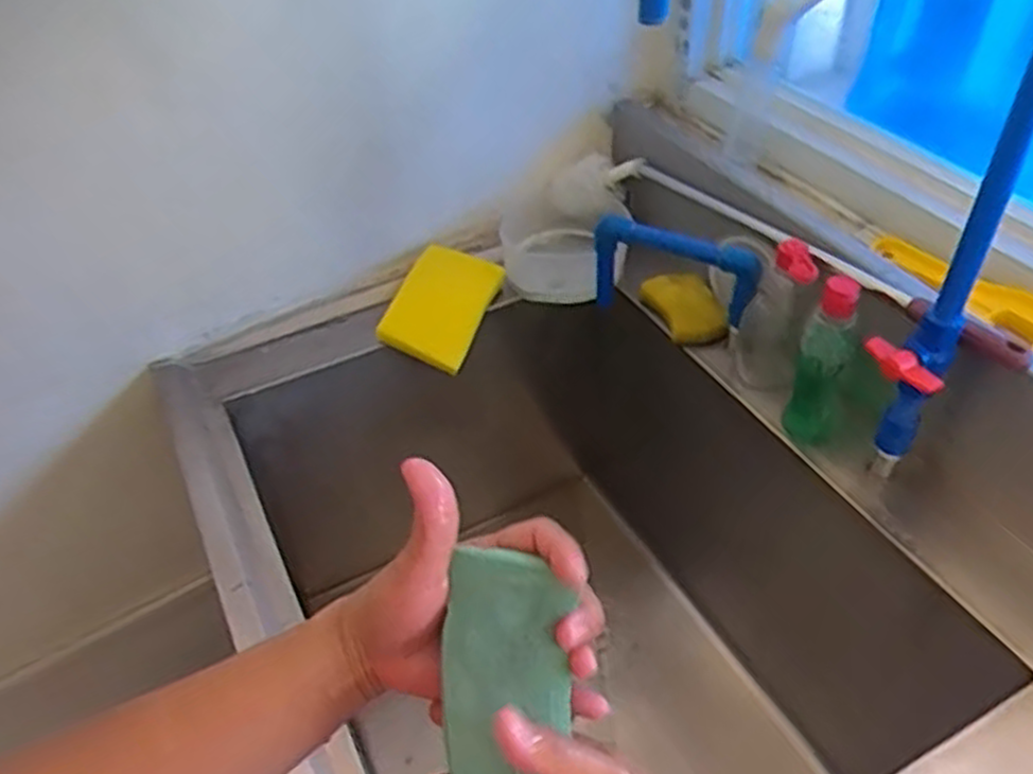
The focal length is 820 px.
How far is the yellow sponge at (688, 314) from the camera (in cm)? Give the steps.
Endpoints: (657, 275), (714, 342)
Real size ≈ 9.9 cm
Size in pixels = √((714 − 657)² + (342 − 275)²) = 88 px
Depth = focal length × real size ÷ size in pixels = 820 × 9.9 ÷ 88 = 92.2 cm
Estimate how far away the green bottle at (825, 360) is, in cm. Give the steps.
Endpoints: (849, 277), (797, 443)
Real size ≈ 15.7 cm
Size in pixels = √((849 − 797)² + (443 − 277)²) = 174 px
Depth = focal length × real size ÷ size in pixels = 820 × 15.7 ÷ 174 = 74.0 cm
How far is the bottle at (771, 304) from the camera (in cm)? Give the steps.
Endpoints: (795, 239), (752, 388)
Real size ≈ 15.4 cm
Size in pixels = √((795 − 752)² + (388 − 239)²) = 155 px
Depth = focal length × real size ÷ size in pixels = 820 × 15.4 ÷ 155 = 81.5 cm
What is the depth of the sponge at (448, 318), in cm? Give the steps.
Endpoints: (467, 253), (414, 358)
Real size ≈ 13.2 cm
Size in pixels = √((467 − 414)² + (358 − 253)²) = 118 px
Depth = focal length × real size ÷ size in pixels = 820 × 13.2 ÷ 118 = 91.7 cm
